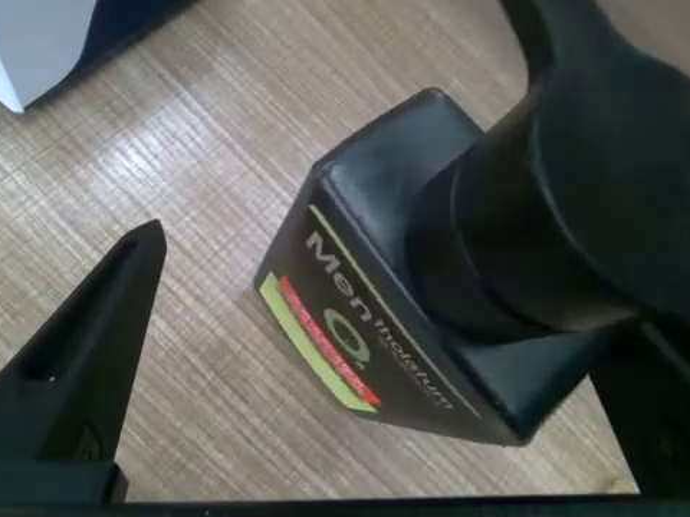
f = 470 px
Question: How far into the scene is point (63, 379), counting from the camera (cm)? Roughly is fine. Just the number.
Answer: 7

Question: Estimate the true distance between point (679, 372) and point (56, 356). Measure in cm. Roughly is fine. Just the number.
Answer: 11

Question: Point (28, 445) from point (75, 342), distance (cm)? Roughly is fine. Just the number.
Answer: 2

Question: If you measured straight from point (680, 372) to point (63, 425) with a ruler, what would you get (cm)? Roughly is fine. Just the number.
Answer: 10

